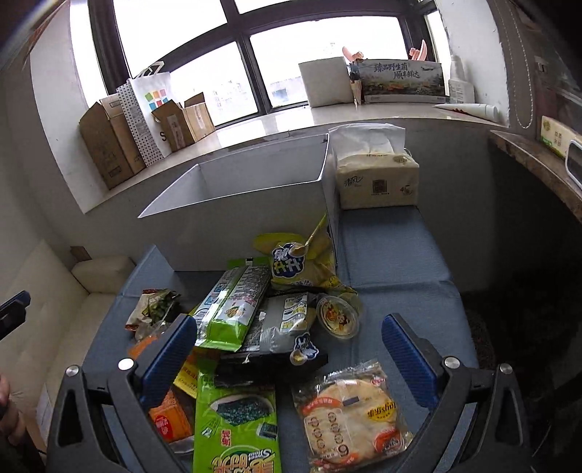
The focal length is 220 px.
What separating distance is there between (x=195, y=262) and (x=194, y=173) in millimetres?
212

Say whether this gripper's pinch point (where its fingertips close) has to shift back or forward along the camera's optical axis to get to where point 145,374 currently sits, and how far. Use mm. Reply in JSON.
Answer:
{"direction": "back", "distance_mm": 69}

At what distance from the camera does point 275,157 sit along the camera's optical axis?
1.307ft

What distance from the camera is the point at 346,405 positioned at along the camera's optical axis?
140 mm

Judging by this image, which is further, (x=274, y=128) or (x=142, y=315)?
(x=274, y=128)

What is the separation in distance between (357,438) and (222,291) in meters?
0.197

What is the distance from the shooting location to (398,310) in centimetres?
21.0

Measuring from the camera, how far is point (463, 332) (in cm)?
16.5

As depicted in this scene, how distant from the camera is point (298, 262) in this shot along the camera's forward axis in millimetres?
213

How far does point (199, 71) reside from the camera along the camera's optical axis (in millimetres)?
738

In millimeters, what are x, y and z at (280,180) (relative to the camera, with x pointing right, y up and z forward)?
(-13, 142, 427)

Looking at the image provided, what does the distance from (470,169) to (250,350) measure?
57.4cm

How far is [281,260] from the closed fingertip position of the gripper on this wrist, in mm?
92

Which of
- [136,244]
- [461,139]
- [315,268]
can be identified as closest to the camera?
[315,268]

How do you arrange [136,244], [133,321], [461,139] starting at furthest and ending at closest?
[136,244] → [461,139] → [133,321]

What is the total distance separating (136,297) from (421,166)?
637 millimetres

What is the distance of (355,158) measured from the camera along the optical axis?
33.1 centimetres

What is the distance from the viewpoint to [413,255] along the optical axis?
0.258 meters

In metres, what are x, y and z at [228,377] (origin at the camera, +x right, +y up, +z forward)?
(-0.049, -0.106, 0.163)

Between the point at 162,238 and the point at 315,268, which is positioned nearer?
the point at 315,268

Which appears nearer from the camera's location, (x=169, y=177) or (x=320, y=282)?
(x=320, y=282)

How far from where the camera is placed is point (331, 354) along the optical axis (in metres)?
0.198

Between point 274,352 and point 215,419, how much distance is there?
0.279 ft

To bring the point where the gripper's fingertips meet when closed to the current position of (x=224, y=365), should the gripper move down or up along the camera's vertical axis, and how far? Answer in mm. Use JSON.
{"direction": "down", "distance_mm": 59}

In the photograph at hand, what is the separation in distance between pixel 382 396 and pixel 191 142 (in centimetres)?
93.5

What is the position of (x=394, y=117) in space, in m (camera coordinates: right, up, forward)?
(0.218, 0.273, 0.355)

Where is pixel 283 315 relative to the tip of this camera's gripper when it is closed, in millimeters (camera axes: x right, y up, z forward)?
(-4, -23, 74)
